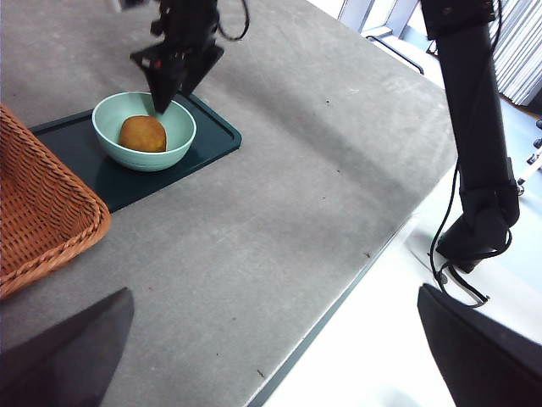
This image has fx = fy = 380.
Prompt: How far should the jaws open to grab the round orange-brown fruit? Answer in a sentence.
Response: It measures about 53 mm.

